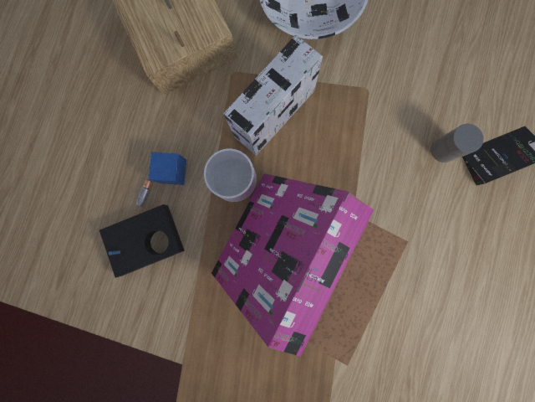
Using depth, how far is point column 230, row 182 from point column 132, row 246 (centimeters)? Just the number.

16.5

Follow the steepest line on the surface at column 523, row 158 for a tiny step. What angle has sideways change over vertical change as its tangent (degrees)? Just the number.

69

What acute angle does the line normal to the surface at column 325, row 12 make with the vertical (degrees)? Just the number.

0

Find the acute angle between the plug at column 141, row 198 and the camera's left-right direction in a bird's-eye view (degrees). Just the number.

71

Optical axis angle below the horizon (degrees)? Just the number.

84

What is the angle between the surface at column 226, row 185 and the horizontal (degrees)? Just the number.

0

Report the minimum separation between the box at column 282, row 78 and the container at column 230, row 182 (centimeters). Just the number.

1.5

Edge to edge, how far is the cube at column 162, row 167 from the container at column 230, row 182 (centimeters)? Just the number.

4.1

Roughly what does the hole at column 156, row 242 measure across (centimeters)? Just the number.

3.4

